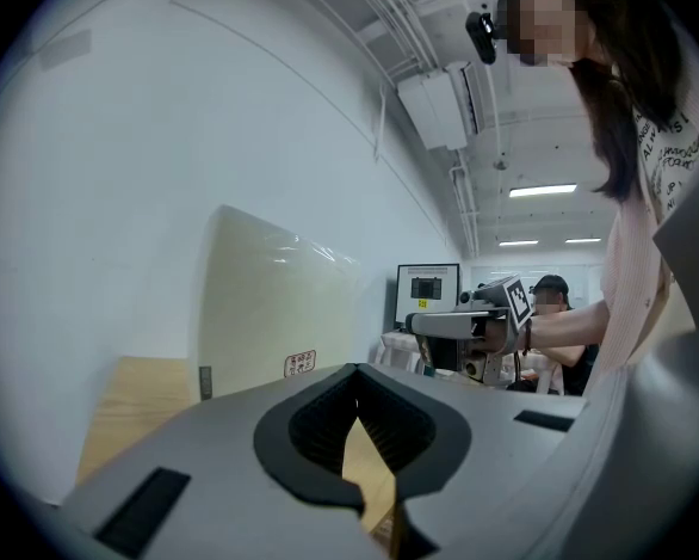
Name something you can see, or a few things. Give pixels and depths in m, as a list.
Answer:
- box (272, 311): 0.174 m

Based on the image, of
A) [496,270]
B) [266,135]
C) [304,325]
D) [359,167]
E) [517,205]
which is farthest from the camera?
[496,270]

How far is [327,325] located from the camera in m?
0.239

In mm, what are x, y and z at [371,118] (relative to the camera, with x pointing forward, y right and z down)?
(1100, 153, -1248)

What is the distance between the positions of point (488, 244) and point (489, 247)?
0.349 feet

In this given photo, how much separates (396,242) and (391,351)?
82.8cm

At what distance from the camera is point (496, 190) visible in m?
2.380

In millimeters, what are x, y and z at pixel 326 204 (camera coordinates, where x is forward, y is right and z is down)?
(830, -115, -364)

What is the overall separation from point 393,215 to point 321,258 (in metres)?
1.283

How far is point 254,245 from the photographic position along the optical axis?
6.15 inches

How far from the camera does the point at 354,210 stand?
99.3 cm

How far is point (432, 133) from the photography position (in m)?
1.479

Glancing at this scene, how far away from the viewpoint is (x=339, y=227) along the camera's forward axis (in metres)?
0.906

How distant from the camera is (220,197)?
483mm

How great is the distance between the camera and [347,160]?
3.048ft

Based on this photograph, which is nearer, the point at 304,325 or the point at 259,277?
the point at 259,277

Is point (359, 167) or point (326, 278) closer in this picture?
point (326, 278)

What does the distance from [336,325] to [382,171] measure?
134.7 cm
